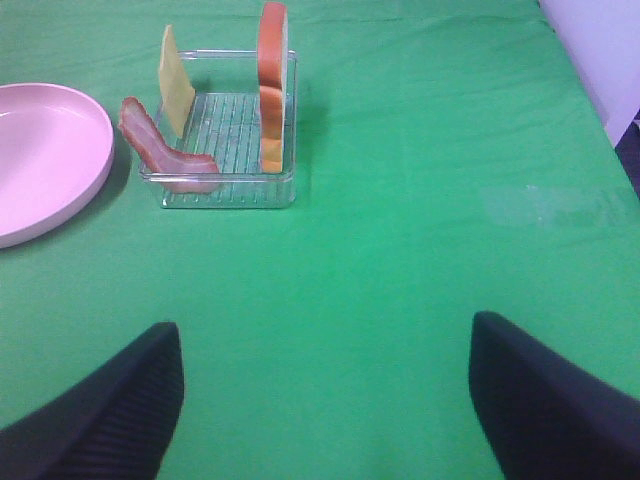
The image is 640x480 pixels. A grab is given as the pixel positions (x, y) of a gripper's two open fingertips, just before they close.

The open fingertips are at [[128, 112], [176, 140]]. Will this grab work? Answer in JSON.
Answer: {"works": true}

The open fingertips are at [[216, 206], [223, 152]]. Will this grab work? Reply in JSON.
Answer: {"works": true}

